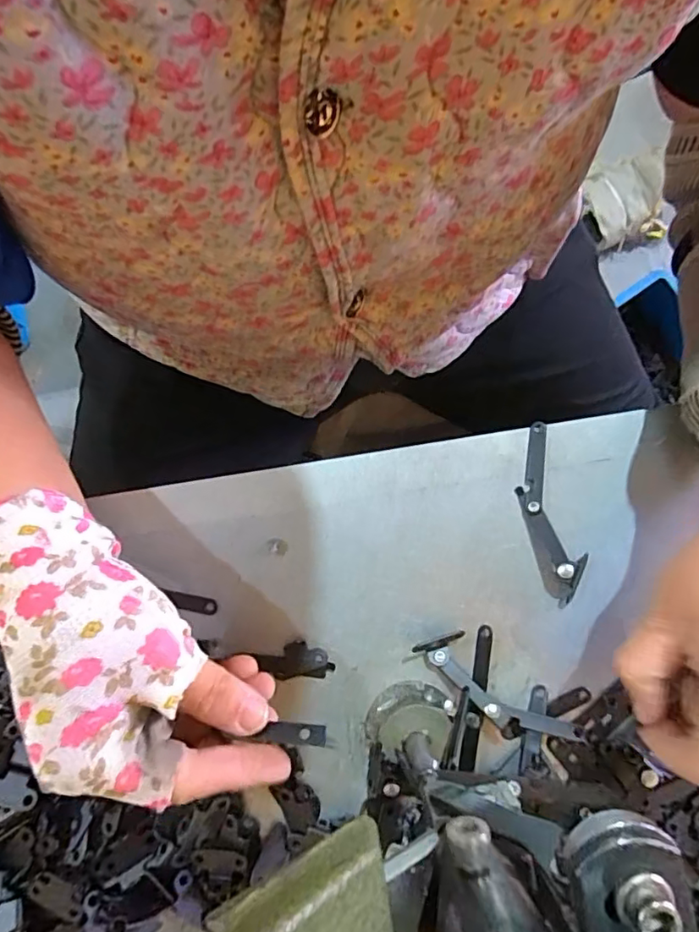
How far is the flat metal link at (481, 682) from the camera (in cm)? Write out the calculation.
Edges: (487, 625), (466, 772)
True span: about 7.8 cm
Span in the image = sqrt((487 - 466)^2 + (772 - 625)^2) = 148 px
Focal length: about 560 px
Distance from the camera = focal length * true span / span in the image = 560 * 7.8 / 148 = 29.5 cm
